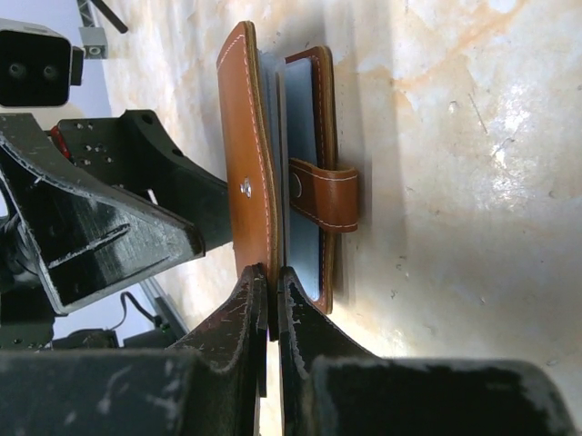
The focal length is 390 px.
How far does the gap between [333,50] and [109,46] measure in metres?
0.506

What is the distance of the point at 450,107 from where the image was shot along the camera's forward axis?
4.06 inches

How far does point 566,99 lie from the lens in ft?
0.262

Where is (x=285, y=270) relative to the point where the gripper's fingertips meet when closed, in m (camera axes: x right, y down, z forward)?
(0.005, -0.004, -0.016)

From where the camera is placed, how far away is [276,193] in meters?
0.131

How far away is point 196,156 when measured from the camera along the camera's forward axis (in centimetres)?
29.8

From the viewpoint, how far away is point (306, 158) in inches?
6.01

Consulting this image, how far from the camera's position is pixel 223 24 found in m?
0.210

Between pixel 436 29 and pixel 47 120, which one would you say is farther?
pixel 47 120

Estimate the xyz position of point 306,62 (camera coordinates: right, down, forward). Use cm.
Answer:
(0.6, -5.7, 14.4)

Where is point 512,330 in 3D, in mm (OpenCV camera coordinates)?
(57, 29, 101)

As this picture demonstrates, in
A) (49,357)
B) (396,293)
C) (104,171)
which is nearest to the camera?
(49,357)

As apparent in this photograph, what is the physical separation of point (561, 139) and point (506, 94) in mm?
16

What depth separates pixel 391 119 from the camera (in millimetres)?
122

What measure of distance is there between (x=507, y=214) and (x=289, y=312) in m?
0.058

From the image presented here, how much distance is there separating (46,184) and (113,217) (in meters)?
0.046

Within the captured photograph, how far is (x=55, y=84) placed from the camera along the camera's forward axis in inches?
8.92

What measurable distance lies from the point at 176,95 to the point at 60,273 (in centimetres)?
17.7

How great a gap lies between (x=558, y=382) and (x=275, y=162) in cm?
10.6

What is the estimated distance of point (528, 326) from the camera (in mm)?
97

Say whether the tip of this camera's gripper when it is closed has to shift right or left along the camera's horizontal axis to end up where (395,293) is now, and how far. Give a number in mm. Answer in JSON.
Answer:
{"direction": "right", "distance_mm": 43}

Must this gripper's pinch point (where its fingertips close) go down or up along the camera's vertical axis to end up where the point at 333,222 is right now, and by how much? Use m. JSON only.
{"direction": "up", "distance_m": 0.020}

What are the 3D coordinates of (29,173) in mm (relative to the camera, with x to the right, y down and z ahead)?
(-126, -21, 186)

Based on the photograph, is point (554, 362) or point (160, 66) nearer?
point (554, 362)

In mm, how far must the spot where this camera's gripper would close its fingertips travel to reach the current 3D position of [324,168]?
44

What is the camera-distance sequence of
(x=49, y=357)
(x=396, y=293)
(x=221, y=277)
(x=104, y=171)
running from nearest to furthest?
(x=49, y=357) → (x=396, y=293) → (x=104, y=171) → (x=221, y=277)
